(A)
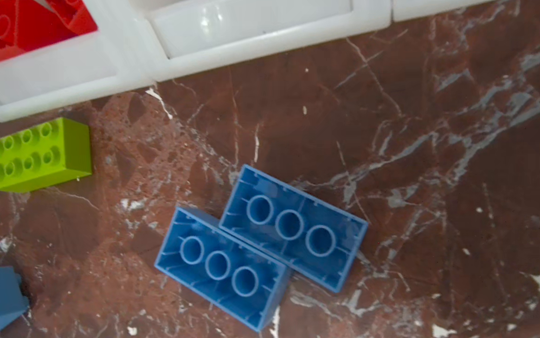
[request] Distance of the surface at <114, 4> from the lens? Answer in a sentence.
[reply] The estimated depth of the surface at <114, 4> from the camera is 15 centimetres.
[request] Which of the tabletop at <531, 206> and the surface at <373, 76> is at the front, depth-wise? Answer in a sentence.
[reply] Of the surface at <373, 76> and the tabletop at <531, 206>, the one nearer the lens is the tabletop at <531, 206>.
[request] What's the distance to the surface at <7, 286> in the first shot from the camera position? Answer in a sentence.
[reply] The camera's distance to the surface at <7, 286> in the first shot comes out to 21 centimetres.
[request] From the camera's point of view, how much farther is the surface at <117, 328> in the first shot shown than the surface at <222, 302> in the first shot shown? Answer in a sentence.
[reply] The difference in camera distance, the surface at <117, 328> in the first shot shown minus the surface at <222, 302> in the first shot shown, is 4 centimetres.
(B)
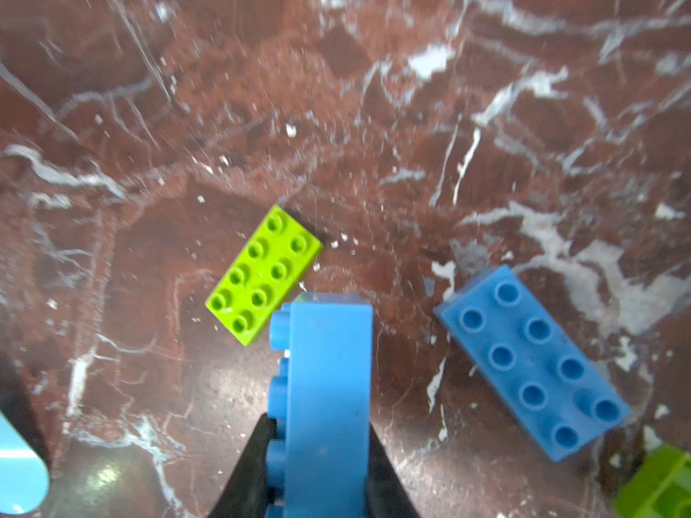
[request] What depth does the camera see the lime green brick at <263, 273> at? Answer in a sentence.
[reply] The distance between the lens and the lime green brick at <263, 273> is 15 centimetres.
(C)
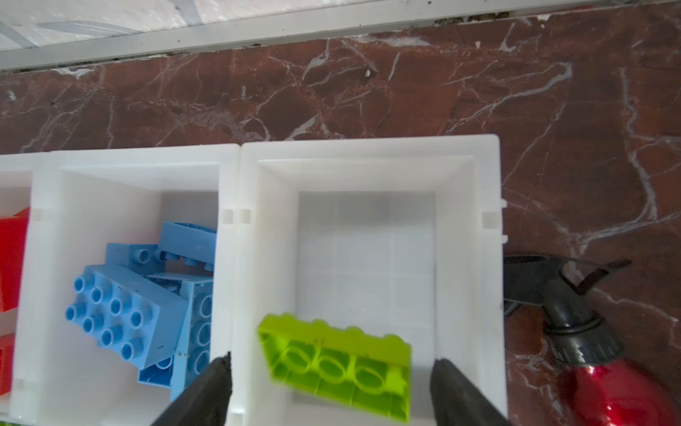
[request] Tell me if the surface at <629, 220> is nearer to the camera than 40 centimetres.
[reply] yes
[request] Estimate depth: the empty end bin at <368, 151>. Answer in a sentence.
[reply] The depth of the empty end bin at <368, 151> is 13 centimetres.
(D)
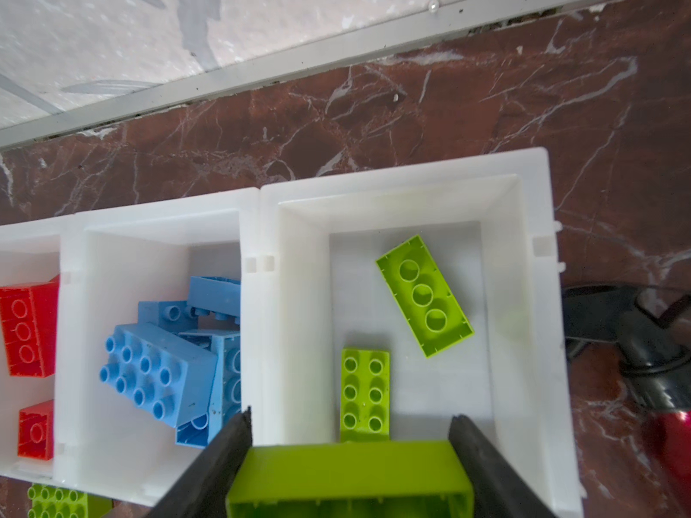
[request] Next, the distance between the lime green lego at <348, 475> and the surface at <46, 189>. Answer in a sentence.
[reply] Measured point to point, the lime green lego at <348, 475> and the surface at <46, 189> are 39 centimetres apart.
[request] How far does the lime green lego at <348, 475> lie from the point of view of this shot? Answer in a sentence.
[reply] Measured from the camera, the lime green lego at <348, 475> is 8 centimetres away.
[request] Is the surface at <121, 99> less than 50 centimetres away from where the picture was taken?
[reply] yes
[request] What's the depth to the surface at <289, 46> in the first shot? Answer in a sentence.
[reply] The scene depth at the surface at <289, 46> in the first shot is 15 centimetres.
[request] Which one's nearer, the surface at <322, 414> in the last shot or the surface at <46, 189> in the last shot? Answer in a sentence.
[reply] When the surface at <322, 414> in the last shot and the surface at <46, 189> in the last shot are compared by distance to the camera, the closer is the surface at <322, 414> in the last shot.
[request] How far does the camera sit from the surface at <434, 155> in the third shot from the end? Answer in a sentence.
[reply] The distance from the camera to the surface at <434, 155> in the third shot from the end is 15 centimetres.
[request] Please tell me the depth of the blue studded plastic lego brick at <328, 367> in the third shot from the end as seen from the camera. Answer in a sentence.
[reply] The blue studded plastic lego brick at <328, 367> in the third shot from the end appears at a camera distance of 7 centimetres.
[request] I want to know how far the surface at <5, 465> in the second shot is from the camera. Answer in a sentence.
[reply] The camera sees the surface at <5, 465> in the second shot at a depth of 16 centimetres.
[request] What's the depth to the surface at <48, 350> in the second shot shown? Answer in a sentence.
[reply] The depth of the surface at <48, 350> in the second shot shown is 17 centimetres.
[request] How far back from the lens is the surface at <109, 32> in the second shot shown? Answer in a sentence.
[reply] From the look of it, the surface at <109, 32> in the second shot shown is 18 centimetres from the camera.
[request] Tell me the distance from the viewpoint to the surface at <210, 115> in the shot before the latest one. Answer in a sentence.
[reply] The range from the camera to the surface at <210, 115> in the shot before the latest one is 23 centimetres.
